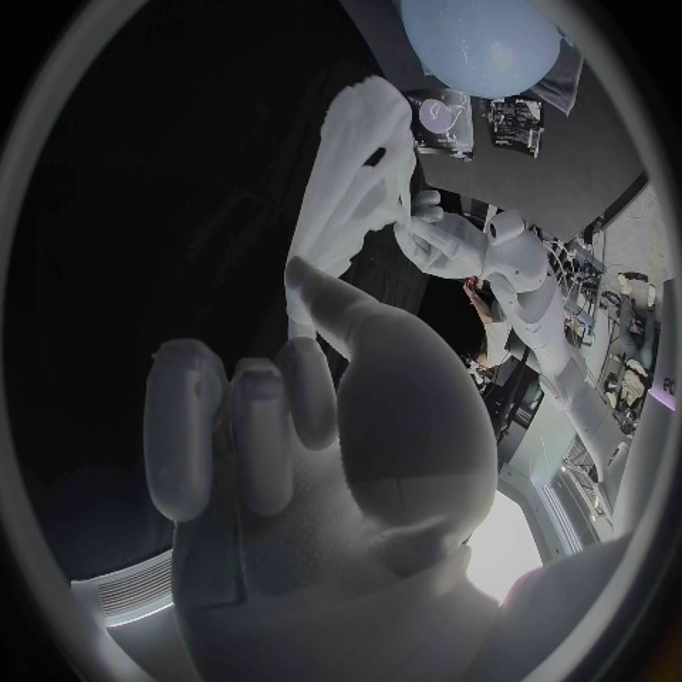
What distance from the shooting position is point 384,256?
4.006 ft

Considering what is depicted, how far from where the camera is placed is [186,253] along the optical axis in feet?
1.140

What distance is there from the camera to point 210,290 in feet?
1.417

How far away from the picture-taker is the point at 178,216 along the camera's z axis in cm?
30.0

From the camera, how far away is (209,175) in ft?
1.034

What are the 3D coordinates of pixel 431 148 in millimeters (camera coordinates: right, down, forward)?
(275, -442, 401)

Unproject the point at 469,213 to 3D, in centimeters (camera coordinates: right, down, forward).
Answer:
(175.0, -132.6, 191.8)

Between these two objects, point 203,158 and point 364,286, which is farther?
point 364,286

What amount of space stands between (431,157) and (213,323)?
2.584 feet

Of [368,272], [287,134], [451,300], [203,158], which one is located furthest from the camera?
[451,300]

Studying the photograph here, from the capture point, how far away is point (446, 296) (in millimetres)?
2392

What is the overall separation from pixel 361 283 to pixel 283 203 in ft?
2.325

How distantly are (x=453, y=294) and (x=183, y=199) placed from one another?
287.2 cm

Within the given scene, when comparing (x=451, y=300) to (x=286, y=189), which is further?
(x=451, y=300)

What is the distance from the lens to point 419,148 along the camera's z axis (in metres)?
0.426

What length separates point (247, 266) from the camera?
494mm

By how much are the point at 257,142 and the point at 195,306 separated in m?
0.372

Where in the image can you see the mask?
[345, 176]
